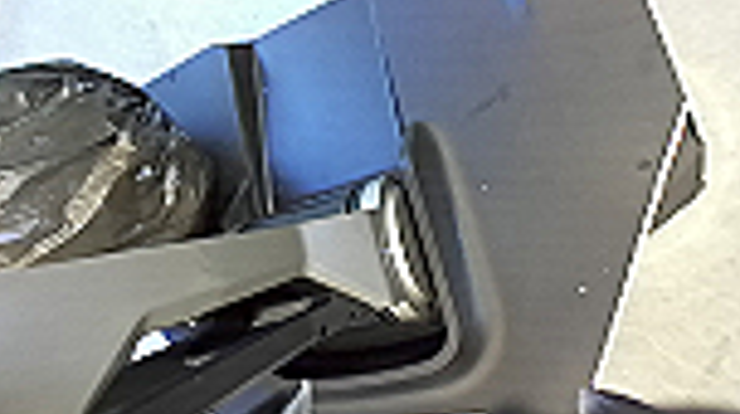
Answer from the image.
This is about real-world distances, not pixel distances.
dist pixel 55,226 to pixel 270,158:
23.4 centimeters
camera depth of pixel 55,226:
33.2 centimeters
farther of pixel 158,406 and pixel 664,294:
pixel 664,294
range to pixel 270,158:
52.4 centimeters
